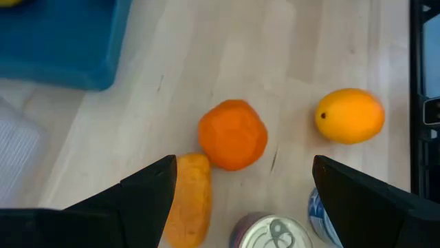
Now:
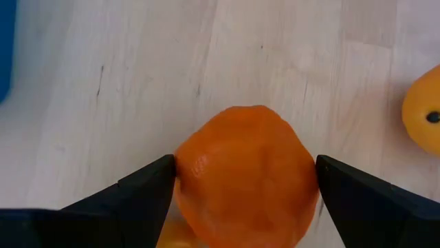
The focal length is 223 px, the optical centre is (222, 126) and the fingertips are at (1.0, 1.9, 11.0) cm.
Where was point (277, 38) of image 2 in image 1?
[254, 73]
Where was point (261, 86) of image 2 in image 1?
[246, 96]
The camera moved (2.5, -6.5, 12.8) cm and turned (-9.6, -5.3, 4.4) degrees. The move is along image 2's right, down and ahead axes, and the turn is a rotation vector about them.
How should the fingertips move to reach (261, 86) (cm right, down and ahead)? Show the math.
Match in image 1: (246, 96)
Lens distortion: small
With the camera's turn undone = (246, 96) rotated by (9.6, 5.3, -4.4) degrees = (265, 53)
Parallax in y = 53 - 86 = -33 px
Pixels from centre = 53 - 126 = -73 px
Depth = (focal length · move down - pixels from centre · move ahead) / parallax = (223 · (-6.5) - (-73) · 12.8) / (-33) = (-1449.5 - (-934.4)) / (-33) = -515.1 / (-33) = 15.6 cm
Right of the camera = (x - centre x) · depth / focal length = (261 - 222) · 15.6 / 223 = 2.7 cm
Down from the camera = (y - centre y) · depth / focal length = (86 - 126) · 15.6 / 223 = -2.8 cm
From the fingertips = (right, down, depth) - fingertips = (2.7, -2.8, 15.6) - (1.0, 1.9, 11.0) = (1.7, -4.7, 4.6) cm
Between the fingers? no
